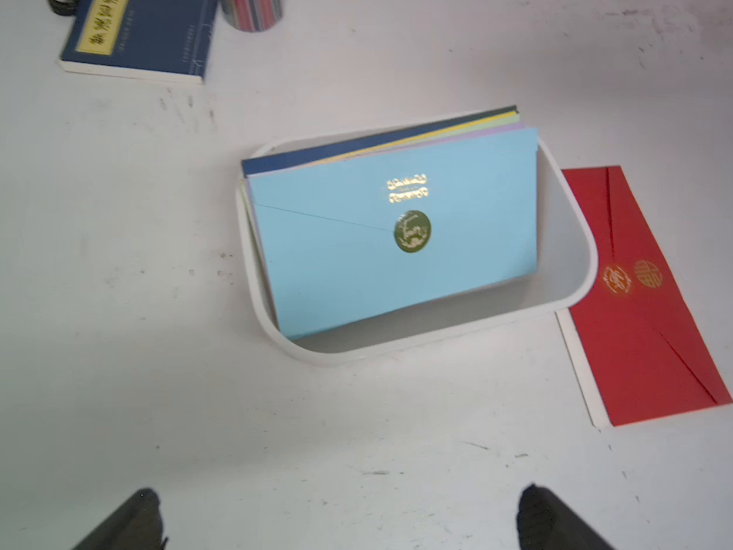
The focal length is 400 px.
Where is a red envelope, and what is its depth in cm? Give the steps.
Position in the image: (656, 374)
Edge pixels: (611, 166), (661, 416)
Size in pixels = √((661 - 611)² + (416 - 166)²) = 255 px
Actual size ≈ 22.4 cm
Distance = focal length × actual size / size in pixels = 400 × 22.4 / 255 = 35.1 cm
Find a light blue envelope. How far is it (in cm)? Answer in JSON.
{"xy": [385, 232], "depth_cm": 27.9}
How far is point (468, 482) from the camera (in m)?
0.276
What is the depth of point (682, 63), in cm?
47.3
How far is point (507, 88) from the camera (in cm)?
42.5
